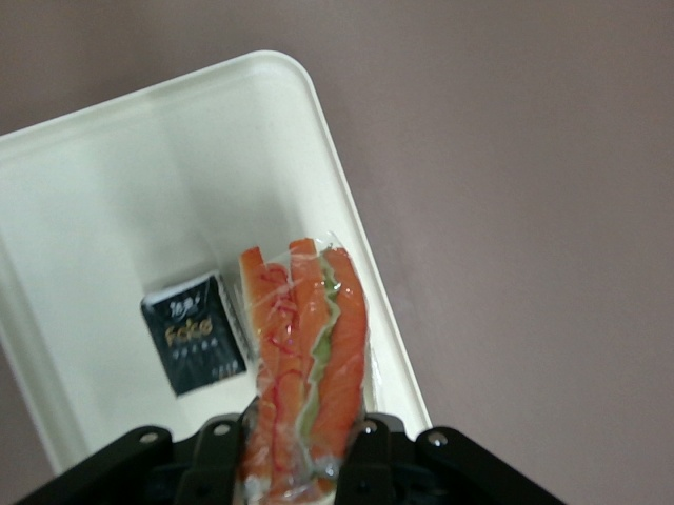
Comparing how far the small black packet at (193, 332) and the sandwich at (305, 358) are from the camera, the nearer is the sandwich.
As far as I can tell, the spot at (343, 263) is 16.1 centimetres from the camera.
Along the camera's viewing axis, the tray at (95, 200) is 29.4 centimetres out.
